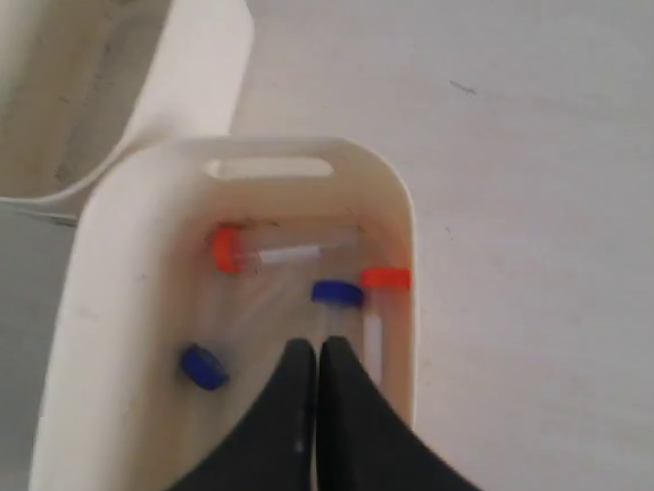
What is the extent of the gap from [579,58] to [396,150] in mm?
148

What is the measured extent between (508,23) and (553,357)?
0.25 meters

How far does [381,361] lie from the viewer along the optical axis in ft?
1.25

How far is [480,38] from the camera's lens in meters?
0.43

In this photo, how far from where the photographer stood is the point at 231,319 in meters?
0.42

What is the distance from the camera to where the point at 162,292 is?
1.182ft

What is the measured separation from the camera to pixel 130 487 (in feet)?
1.19

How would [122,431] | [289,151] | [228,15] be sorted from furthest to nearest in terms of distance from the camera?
[228,15] > [122,431] > [289,151]

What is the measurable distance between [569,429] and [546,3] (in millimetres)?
309

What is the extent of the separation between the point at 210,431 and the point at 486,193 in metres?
0.26

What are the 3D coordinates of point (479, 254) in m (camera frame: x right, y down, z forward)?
(0.107, 0.006, 0.395)

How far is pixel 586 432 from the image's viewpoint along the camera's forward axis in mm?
356

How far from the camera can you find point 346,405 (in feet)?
0.29

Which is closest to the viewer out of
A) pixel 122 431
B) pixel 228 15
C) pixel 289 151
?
pixel 289 151

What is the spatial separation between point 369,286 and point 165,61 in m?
0.20

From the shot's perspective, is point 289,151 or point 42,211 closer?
point 289,151

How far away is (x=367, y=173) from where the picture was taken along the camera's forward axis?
0.29 meters

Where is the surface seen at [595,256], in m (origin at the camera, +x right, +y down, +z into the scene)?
(0.179, 0.007, 0.378)

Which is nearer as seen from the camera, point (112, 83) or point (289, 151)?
point (289, 151)

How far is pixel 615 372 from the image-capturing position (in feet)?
1.18

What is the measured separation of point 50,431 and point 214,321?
14.9 centimetres

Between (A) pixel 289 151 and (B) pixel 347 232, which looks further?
(B) pixel 347 232

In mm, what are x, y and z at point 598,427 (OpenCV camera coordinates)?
(168, 113, 355)
